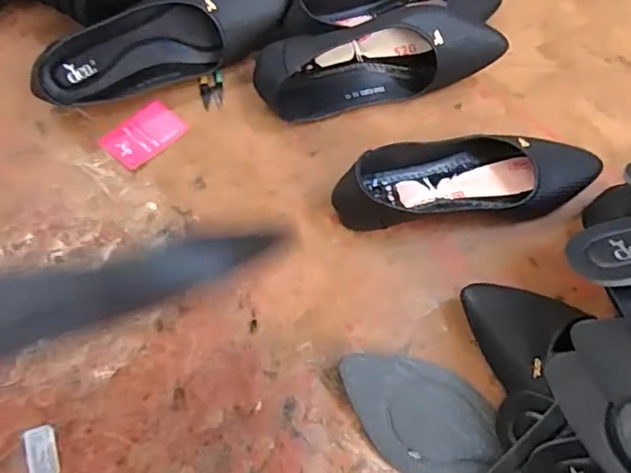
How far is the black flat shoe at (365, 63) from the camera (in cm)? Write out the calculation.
Edge pixels: (258, 95), (496, 29)
True size parallel to the image plane ≈ 26.3 cm
Size in pixels = √((496 - 258)² + (95 - 29)²) = 247 px
Focal length ≈ 550 px
Distance = focal length × true size / size in pixels = 550 × 26.3 / 247 = 58.6 cm
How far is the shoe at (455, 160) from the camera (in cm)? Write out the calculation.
Edge pixels: (334, 187), (602, 171)
True size parallel to the image plane ≈ 26.0 cm
Size in pixels = √((602 - 334)² + (187 - 171)²) = 268 px
Distance = focal length × true size / size in pixels = 550 × 26.0 / 268 = 53.4 cm
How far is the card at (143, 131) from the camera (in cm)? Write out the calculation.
Edge pixels: (111, 157), (174, 112)
True size parallel to the image plane ≈ 8.0 cm
Size in pixels = √((174 - 111)² + (157 - 112)²) = 77 px
Distance = focal length × true size / size in pixels = 550 × 8.0 / 77 = 57.1 cm
